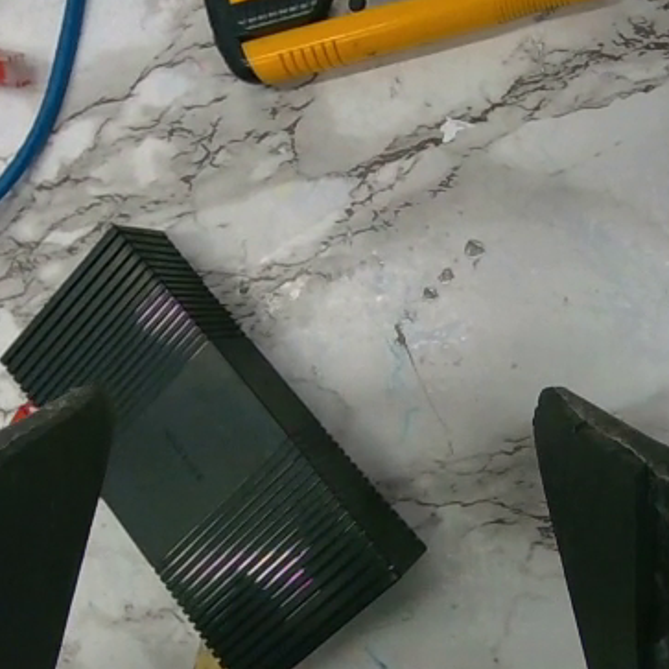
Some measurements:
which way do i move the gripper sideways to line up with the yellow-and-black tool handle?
left

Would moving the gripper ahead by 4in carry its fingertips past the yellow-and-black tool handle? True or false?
false

